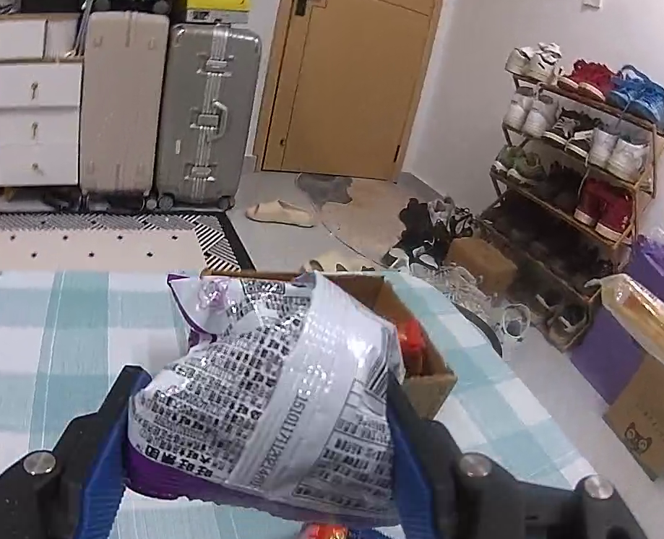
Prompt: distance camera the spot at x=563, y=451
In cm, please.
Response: 47.0 cm

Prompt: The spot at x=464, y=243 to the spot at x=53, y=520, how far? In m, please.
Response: 1.789 m

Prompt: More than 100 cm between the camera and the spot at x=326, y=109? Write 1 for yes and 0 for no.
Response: 1

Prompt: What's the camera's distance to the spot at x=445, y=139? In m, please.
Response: 2.538 m

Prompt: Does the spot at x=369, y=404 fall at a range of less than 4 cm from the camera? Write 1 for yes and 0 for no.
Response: 0

